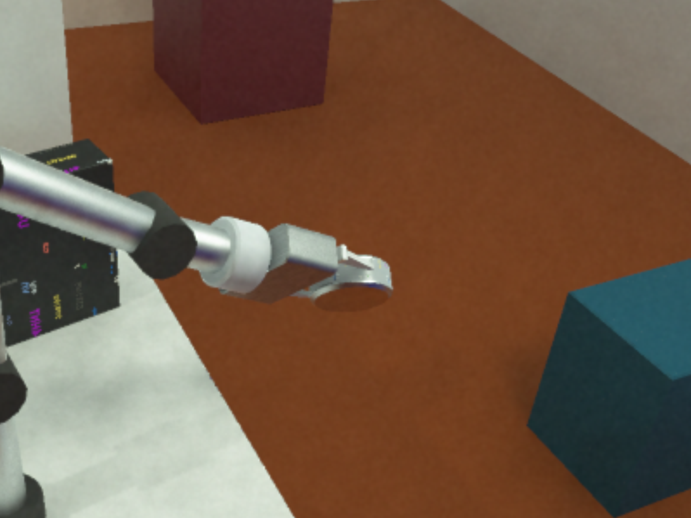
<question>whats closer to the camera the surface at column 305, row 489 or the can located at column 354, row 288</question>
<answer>The can located at column 354, row 288.</answer>
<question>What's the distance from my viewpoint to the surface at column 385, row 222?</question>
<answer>Approx. 264.1 centimeters.</answer>
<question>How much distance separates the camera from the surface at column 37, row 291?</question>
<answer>Approx. 101.8 centimeters.</answer>
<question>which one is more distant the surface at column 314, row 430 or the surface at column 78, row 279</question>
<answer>The surface at column 314, row 430.</answer>
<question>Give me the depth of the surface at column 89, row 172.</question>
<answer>Approx. 98.3 centimeters.</answer>
